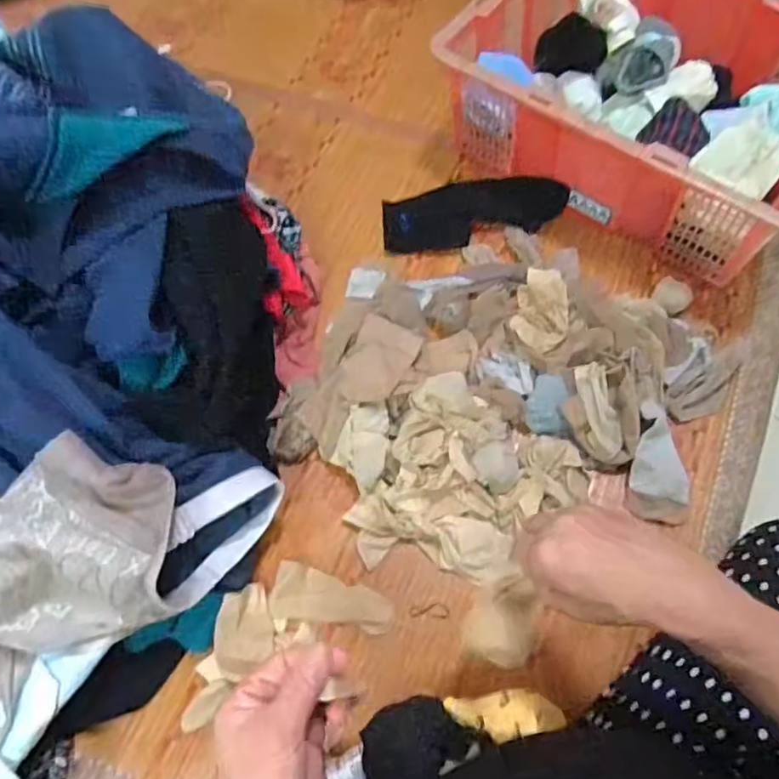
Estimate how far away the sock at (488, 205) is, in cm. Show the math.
Edge pixels: (382, 231), (570, 191)
True size ≈ 25.2 cm
Size in pixels = √((570 − 382)² + (231 − 191)²) = 192 px
Focal length ≈ 590 px
Distance from the camera = focal length × true size / size in pixels = 590 × 25.2 / 192 = 77.4 cm
